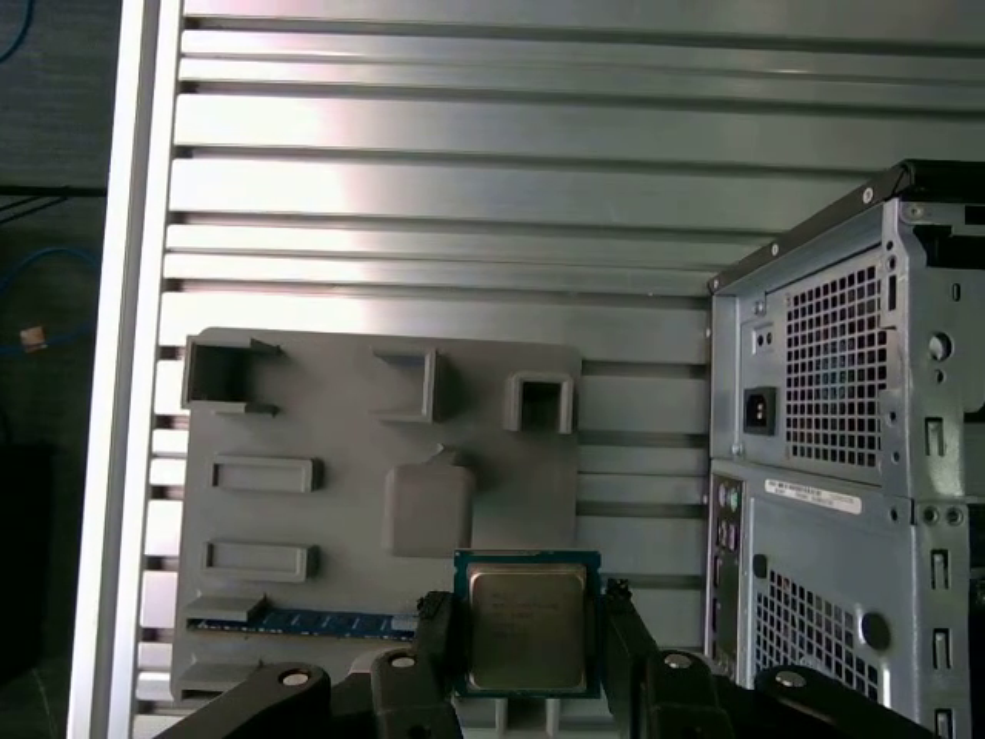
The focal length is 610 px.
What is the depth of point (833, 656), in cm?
21.1
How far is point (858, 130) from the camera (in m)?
0.358
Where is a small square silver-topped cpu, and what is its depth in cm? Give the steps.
Position in the image: (525, 607)
Edges: (525, 690), (527, 564)
Size in the image = √((527 - 525)² + (690 - 564)²) = 126 px
Physical size ≈ 3.1 cm
Depth = focal length · physical size / size in the image = 610 · 3.1 / 126 = 15.0 cm
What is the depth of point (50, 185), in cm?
125.0
